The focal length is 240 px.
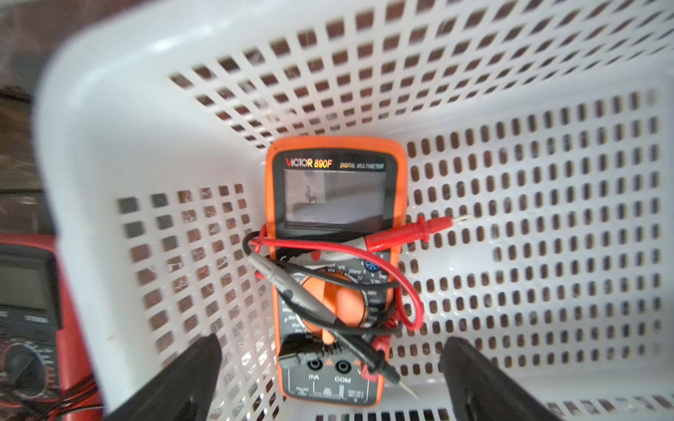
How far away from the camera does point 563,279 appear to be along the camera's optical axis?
16.5 cm

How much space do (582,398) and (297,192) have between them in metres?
0.248

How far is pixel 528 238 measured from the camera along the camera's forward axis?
0.162 metres

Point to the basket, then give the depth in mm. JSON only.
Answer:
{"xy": [91, 182], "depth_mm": 90}

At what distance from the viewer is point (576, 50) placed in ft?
0.385

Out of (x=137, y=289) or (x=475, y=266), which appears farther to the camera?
(x=475, y=266)

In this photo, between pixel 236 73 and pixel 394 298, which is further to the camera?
pixel 394 298

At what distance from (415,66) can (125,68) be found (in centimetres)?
11.7

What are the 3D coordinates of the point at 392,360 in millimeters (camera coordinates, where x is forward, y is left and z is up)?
(189, -51, -111)

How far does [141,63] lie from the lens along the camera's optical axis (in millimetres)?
84

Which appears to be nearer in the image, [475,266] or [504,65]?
[504,65]

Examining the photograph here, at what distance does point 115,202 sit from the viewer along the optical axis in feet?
0.317

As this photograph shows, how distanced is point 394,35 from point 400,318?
130 mm

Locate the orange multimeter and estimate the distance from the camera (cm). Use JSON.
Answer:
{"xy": [336, 270], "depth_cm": 13.3}

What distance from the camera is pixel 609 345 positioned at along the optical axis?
0.170m

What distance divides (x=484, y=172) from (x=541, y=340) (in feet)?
0.408

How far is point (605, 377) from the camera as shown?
171 millimetres

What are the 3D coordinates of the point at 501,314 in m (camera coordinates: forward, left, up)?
(0.173, -0.127, -0.071)

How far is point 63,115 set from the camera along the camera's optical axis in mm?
85
